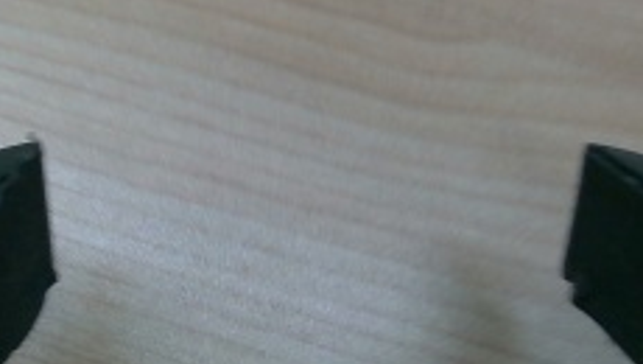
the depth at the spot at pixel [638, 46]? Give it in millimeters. I'd say 150 mm.
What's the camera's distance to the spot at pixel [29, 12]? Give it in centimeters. 13.3 cm from the camera.
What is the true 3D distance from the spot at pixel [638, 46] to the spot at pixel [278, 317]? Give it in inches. I get 4.2 in.
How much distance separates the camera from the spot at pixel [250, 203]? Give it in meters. Roughly 0.125 m.
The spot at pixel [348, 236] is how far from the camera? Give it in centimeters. It's 12.5 cm away.
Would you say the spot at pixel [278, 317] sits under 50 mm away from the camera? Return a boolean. false
